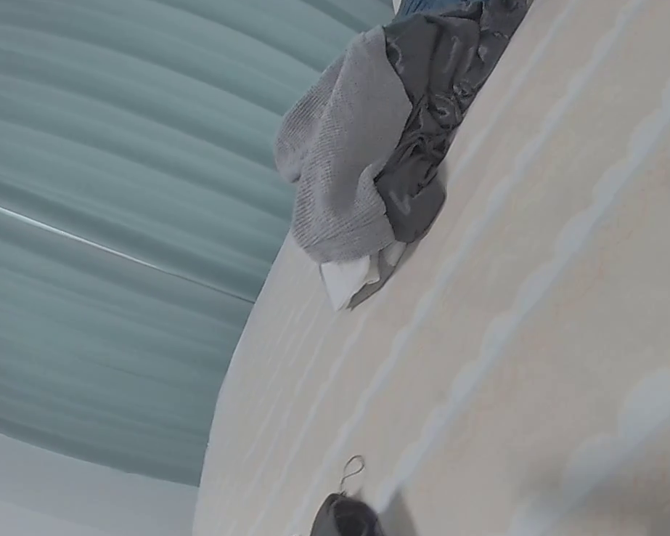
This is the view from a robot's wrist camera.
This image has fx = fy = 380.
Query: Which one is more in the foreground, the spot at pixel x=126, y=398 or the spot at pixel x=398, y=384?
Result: spot at pixel x=398, y=384
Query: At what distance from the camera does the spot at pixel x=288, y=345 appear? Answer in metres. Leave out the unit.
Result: 0.58
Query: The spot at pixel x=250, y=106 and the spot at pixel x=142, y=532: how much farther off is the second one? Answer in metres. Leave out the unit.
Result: 0.53
